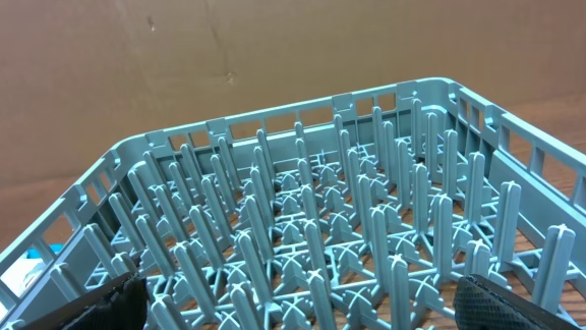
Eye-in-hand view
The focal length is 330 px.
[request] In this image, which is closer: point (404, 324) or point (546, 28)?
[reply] point (404, 324)
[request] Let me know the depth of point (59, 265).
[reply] 309 mm
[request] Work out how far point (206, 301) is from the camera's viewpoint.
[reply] 291 mm
